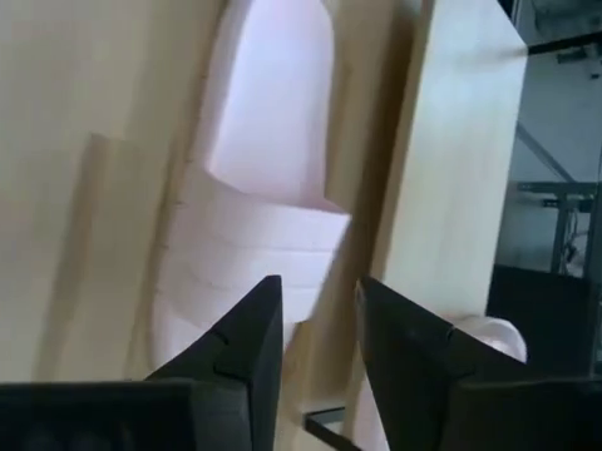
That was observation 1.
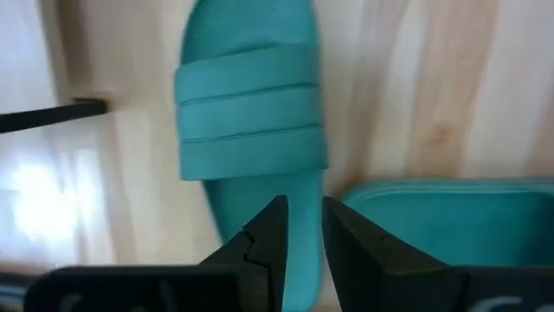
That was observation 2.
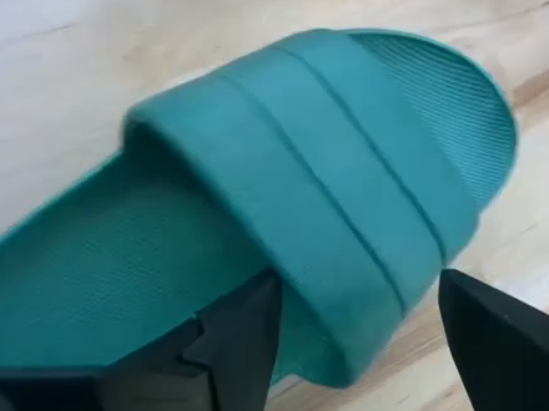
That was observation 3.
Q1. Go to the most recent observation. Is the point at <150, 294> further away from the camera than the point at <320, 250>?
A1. yep

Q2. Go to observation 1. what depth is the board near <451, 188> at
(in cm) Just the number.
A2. 35.2

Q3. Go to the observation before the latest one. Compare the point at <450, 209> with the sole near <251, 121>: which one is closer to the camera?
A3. sole near <251, 121>

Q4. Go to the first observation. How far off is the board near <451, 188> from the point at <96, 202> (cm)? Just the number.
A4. 27.6

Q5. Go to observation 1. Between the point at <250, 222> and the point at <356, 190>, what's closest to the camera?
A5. point at <250, 222>

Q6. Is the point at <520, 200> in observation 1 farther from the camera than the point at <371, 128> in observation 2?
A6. yep

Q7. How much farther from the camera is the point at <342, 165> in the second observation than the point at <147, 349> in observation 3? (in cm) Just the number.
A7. 15.7

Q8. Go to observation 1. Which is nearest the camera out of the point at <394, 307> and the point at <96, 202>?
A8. point at <394, 307>

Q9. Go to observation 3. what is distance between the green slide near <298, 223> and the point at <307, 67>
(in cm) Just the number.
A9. 4.8

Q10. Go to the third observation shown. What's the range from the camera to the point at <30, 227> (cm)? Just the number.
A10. 12.9

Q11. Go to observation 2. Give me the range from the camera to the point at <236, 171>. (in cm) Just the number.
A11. 16.2

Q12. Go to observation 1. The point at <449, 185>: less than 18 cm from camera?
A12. nope

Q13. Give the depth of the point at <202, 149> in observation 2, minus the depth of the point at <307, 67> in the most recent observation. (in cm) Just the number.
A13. 4.7

